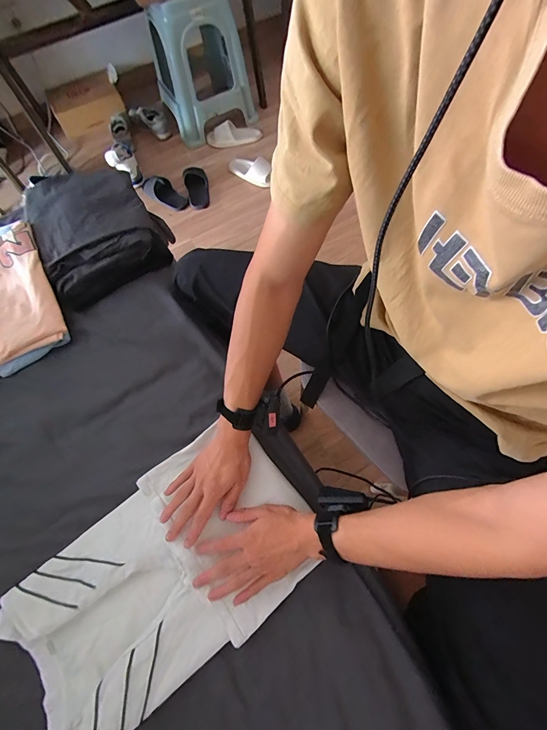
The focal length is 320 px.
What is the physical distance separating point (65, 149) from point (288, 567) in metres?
2.20

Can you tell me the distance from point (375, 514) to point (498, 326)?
0.26 m

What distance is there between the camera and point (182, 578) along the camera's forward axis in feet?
1.64

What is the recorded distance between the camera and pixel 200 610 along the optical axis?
1.599ft

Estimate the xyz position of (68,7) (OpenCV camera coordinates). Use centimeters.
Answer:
(-87.9, -153.4, 136.4)

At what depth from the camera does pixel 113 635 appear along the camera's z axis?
0.48 meters

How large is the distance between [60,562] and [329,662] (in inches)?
17.52

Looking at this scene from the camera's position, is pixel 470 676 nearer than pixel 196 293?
Yes

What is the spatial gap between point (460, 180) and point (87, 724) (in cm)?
73.9

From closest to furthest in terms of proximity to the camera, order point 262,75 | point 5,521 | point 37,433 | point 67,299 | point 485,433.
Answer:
1. point 485,433
2. point 5,521
3. point 37,433
4. point 67,299
5. point 262,75

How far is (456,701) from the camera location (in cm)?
41.4

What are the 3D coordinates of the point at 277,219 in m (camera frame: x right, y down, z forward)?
(0.004, -0.159, 0.345)

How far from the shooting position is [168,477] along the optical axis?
22.37 inches

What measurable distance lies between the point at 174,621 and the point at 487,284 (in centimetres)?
59.1

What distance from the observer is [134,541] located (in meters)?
0.52

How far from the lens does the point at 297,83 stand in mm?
248

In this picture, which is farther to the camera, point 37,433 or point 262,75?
point 262,75

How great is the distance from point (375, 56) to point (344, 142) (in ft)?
0.18

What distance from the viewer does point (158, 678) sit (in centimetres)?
45.5

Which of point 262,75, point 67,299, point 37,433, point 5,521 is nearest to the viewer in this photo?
point 5,521

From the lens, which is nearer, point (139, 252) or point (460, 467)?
point (460, 467)

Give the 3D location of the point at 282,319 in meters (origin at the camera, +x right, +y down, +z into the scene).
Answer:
(0.012, -0.064, 0.442)

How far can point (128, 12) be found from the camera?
1.45 meters
